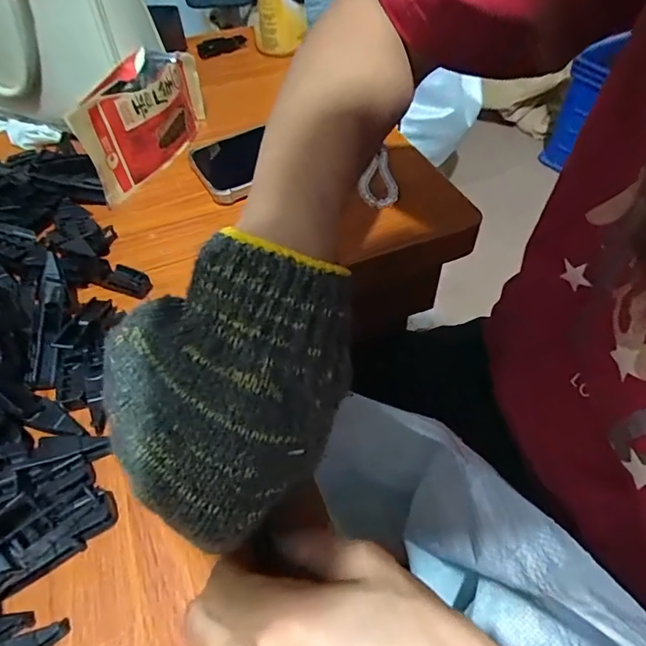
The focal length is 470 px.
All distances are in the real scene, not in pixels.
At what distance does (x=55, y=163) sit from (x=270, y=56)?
1.032ft

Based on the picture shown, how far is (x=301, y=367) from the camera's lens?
0.158m

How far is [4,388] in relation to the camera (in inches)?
9.94

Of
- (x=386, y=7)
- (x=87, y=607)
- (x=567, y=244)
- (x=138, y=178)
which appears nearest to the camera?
(x=87, y=607)

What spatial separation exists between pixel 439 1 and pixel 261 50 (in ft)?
1.427

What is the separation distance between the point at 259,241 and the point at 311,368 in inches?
1.87

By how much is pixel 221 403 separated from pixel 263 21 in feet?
1.854

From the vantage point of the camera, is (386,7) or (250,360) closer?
(250,360)

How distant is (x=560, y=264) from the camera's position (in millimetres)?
276

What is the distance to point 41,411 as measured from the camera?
0.854 ft

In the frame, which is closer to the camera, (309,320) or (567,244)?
(309,320)

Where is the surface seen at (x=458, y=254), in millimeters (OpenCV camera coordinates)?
(111, -56, 388)

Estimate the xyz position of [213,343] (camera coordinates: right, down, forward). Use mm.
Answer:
(-37, 7, 158)

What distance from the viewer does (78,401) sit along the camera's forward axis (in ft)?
0.884

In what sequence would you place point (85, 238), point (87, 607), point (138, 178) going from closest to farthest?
point (87, 607) < point (85, 238) < point (138, 178)

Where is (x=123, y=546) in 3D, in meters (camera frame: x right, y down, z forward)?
(-0.095, 0.106, 0.224)

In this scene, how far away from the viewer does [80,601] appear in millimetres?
212

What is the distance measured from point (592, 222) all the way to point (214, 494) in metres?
0.227

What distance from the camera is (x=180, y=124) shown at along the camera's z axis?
0.431m

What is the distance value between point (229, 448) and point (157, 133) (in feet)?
1.152

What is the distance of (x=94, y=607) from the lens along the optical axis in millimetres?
211

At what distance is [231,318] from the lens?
0.159 meters

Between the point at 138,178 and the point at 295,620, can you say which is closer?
the point at 295,620
